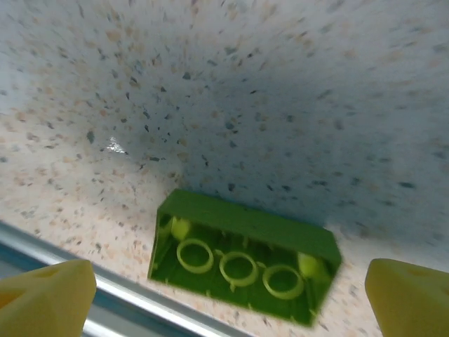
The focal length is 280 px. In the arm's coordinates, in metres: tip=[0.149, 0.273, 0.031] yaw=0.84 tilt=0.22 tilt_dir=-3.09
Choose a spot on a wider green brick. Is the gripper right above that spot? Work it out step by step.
Wider green brick: at (251, 259)
Spot straight below the gripper: (231, 265)
Gap right in the picture ≈ 0.007 m
Gap up in the picture ≈ 0.004 m
Picture right, in the arm's axes = (cos(yaw), sin(yaw)) = (cos(0.84), sin(0.84)) = (0.667, 0.745)
Picture up, in the arm's axes = (-sin(yaw), cos(yaw)) = (-0.745, 0.667)
Move = gap right × picture right + gap up × picture up = 0.007 × (0.667, 0.745) + 0.004 × (-0.745, 0.667) = (0.002, 0.008) m
Goal = tip + move = (0.149, 0.273) + (0.002, 0.008) = (0.151, 0.281) m
Distance to move = √(0.002² + 0.008²) = 0.008 m
Lined up (within 0.02 m)? 0.008 < 0.02, so yes
